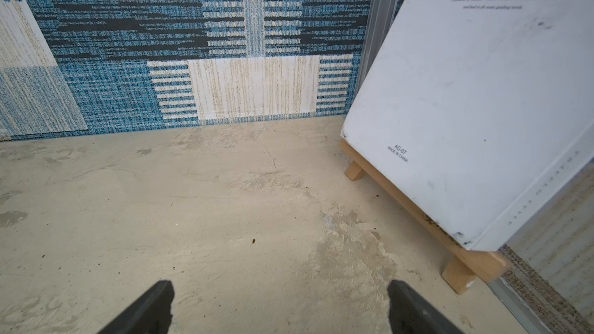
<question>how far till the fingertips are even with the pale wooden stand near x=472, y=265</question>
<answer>2.5 in.</answer>
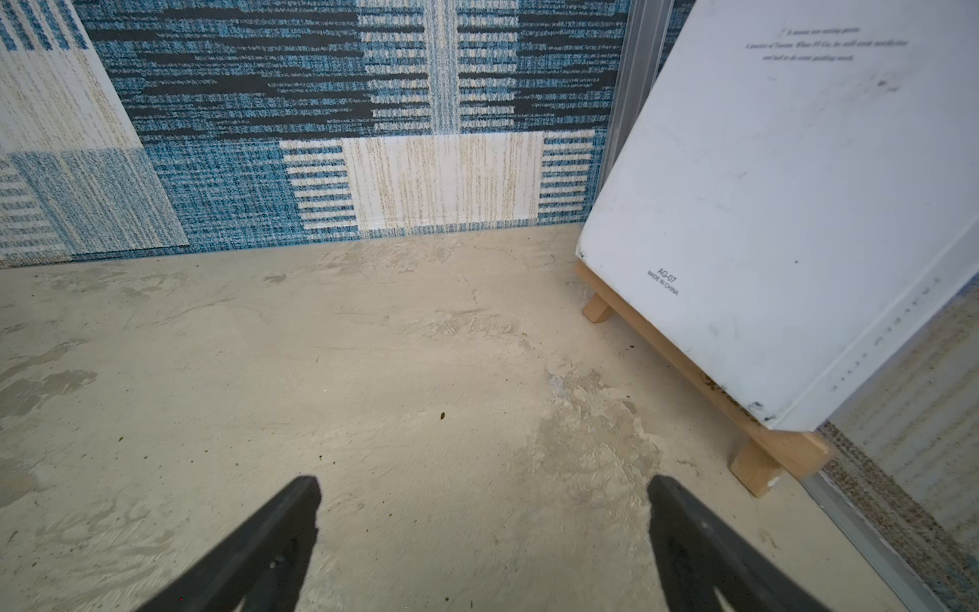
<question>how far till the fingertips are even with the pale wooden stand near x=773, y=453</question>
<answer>2.5 in.</answer>
